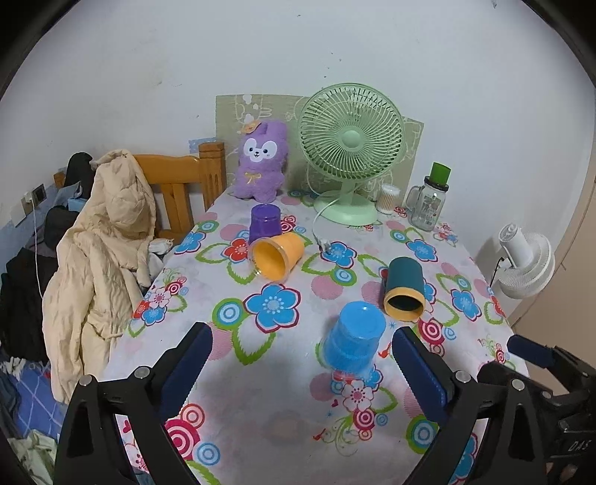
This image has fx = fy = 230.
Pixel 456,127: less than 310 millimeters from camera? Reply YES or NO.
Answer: NO
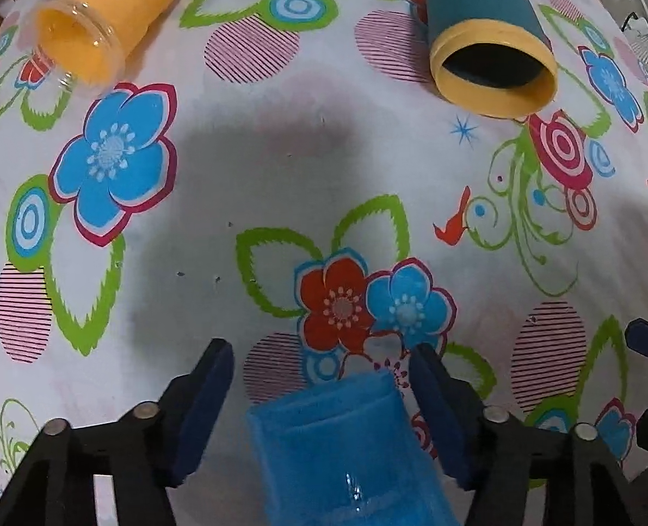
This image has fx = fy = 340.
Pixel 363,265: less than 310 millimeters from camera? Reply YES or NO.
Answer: YES
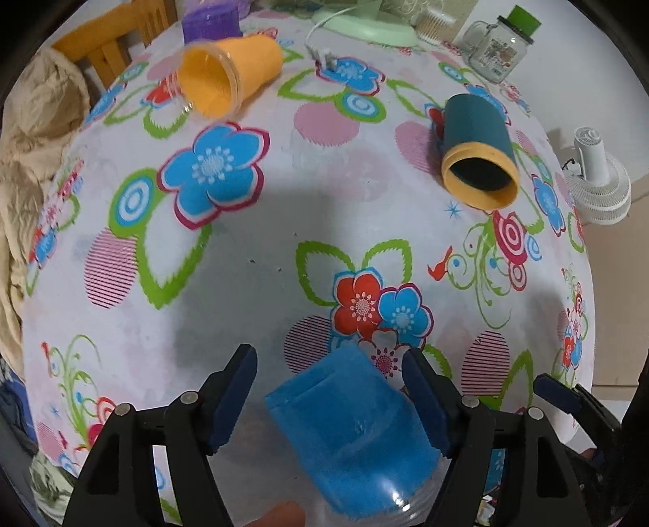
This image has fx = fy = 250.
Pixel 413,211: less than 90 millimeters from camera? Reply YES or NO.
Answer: NO
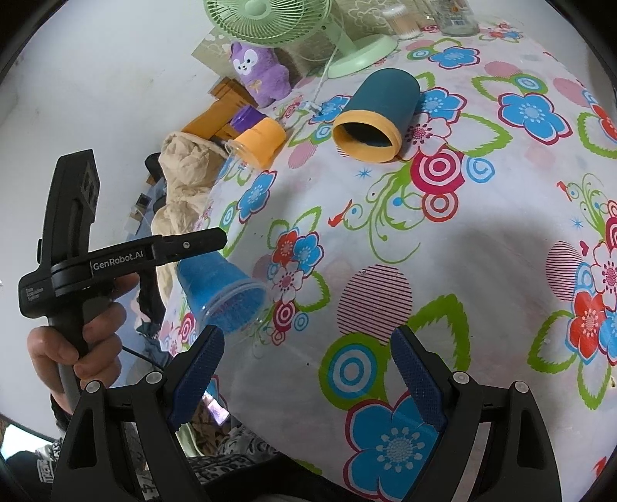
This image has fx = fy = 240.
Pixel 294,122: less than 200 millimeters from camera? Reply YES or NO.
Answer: NO
